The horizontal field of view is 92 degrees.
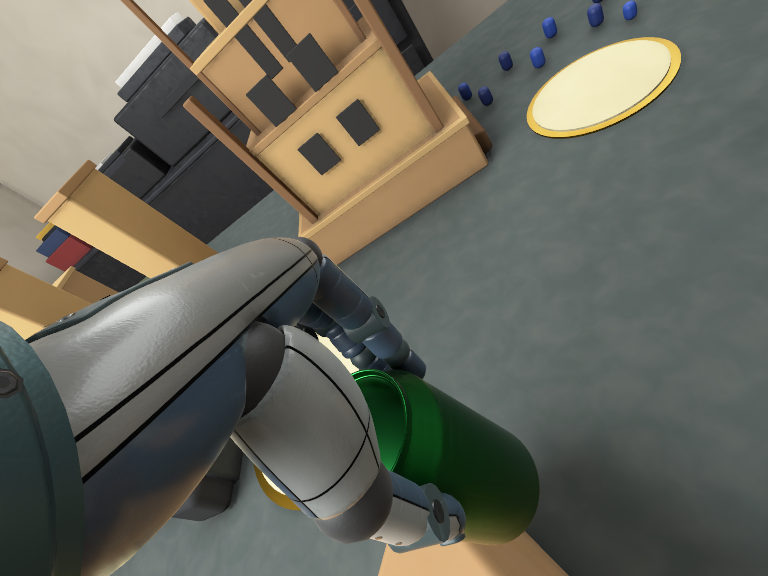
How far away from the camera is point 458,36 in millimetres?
2849

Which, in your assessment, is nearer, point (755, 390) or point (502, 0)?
point (755, 390)

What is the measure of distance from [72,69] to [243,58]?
2.99 metres

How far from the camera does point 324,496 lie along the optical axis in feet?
0.28

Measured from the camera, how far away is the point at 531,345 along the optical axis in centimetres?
57.4

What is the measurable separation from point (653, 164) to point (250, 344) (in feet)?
2.48

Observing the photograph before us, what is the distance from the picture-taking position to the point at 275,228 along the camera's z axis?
1.44 meters

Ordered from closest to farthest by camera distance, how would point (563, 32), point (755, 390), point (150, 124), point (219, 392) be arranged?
point (219, 392) < point (755, 390) < point (563, 32) < point (150, 124)

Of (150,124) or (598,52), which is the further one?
(150,124)

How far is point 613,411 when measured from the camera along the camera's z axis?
0.46m

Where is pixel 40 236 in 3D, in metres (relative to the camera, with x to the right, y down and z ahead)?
(-2.406, -0.361, 2.585)

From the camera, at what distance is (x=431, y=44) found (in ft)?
9.39

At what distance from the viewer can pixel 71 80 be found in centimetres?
270.8

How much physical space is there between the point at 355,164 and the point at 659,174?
58.4 cm

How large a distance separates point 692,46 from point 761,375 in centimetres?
65.9

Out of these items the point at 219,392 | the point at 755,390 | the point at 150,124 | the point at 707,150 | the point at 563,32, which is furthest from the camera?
the point at 150,124

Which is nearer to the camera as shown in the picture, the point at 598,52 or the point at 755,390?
the point at 755,390

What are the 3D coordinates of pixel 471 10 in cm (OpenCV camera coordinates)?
(65.0, -206.3, 274.4)

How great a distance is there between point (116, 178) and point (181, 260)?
2.06m

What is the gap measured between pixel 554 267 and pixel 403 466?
22.64 inches

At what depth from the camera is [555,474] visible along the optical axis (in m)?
0.46

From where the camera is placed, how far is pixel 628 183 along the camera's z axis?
62.7cm

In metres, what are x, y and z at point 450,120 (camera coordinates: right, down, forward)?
(0.146, -0.367, 0.809)
